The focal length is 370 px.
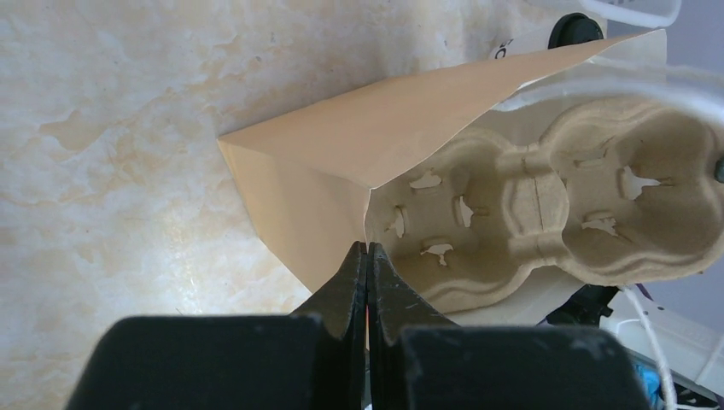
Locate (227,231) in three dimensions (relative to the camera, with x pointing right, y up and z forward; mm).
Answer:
(-141, -27, 369)

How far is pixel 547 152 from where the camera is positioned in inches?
8.10

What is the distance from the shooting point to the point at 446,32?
1.529ft

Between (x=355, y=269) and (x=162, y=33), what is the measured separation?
314 mm

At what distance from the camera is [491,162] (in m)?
0.212

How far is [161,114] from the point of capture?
324 mm

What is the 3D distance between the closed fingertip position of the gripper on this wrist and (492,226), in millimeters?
105

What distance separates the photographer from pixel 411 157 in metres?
0.144

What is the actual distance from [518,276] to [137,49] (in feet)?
1.124

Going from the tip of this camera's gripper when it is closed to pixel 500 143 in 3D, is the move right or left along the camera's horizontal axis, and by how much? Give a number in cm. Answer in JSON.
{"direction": "right", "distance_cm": 7.3}

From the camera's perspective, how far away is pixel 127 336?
33mm

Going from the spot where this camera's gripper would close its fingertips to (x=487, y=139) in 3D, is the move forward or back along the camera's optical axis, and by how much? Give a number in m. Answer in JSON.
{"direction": "forward", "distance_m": 0.054}

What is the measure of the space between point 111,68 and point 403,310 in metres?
0.338

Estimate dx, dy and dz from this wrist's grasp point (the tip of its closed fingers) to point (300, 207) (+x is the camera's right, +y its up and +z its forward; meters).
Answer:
(-0.038, 0.018, 0.057)

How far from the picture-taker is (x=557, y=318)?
530 millimetres

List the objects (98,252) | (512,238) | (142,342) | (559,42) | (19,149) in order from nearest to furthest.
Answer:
1. (142,342)
2. (512,238)
3. (19,149)
4. (98,252)
5. (559,42)

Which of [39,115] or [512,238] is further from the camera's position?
[39,115]

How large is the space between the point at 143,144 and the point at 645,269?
384 millimetres

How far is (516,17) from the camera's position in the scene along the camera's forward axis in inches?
20.61

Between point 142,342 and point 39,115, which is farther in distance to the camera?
point 39,115

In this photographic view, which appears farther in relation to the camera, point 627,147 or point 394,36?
point 394,36

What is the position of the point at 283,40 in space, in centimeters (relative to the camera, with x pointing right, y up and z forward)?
(-8.5, 16.4, 36.6)

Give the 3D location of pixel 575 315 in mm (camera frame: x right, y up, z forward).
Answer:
(280, -149, 494)

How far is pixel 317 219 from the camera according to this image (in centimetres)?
18.8

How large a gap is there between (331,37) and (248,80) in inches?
4.04

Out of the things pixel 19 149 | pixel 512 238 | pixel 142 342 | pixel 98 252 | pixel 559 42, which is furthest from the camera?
pixel 559 42

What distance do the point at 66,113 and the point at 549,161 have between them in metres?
0.357
